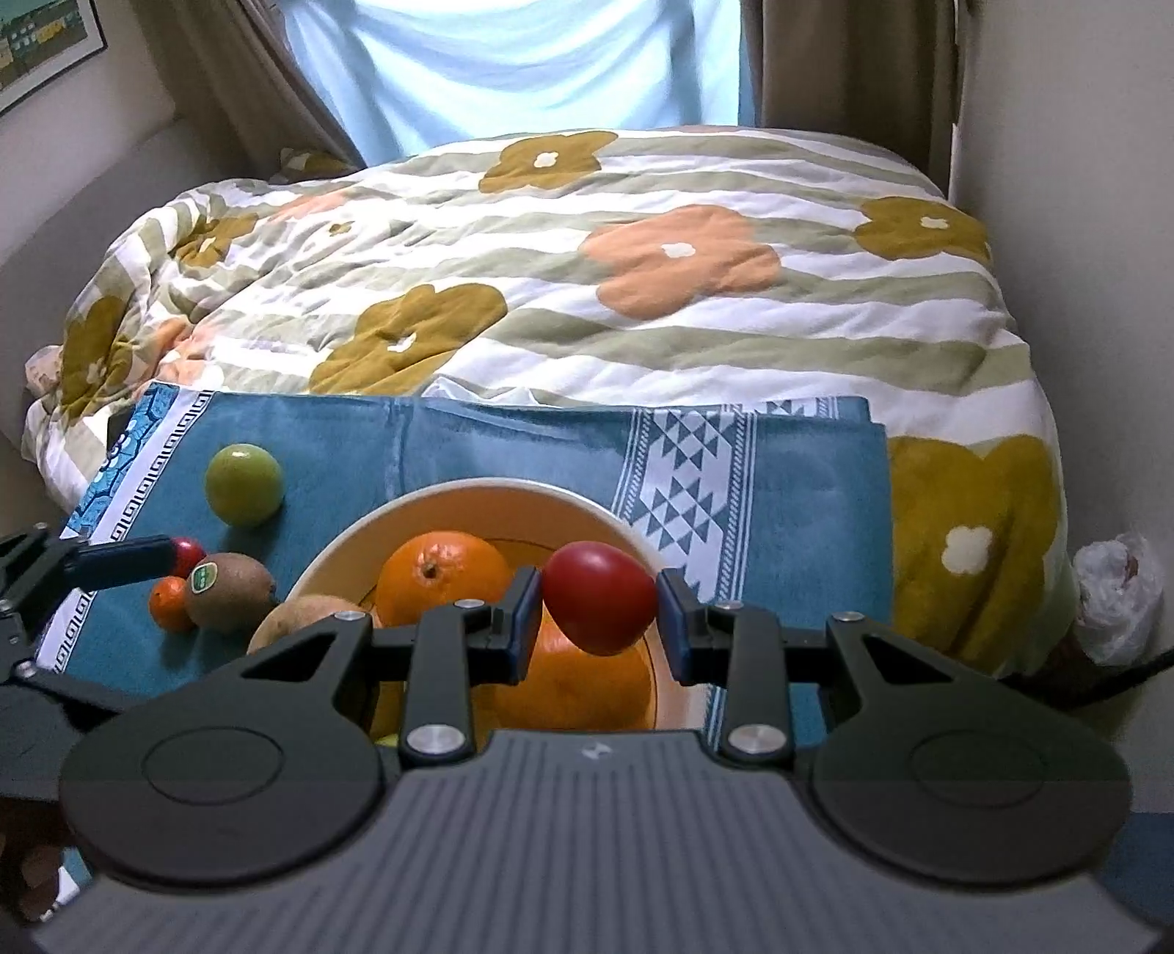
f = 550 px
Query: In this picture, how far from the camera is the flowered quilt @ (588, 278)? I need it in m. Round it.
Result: Maybe 0.74 metres.
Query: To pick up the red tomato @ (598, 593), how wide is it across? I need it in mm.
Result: I'd say 26 millimetres.
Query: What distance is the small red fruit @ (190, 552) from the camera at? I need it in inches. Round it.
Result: 11 inches or so.
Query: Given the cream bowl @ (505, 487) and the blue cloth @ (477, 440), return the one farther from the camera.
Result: Farther: the blue cloth
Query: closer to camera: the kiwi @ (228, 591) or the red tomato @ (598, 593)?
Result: The red tomato, I think.
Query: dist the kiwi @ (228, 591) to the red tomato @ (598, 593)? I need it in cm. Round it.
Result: About 24 centimetres apart.
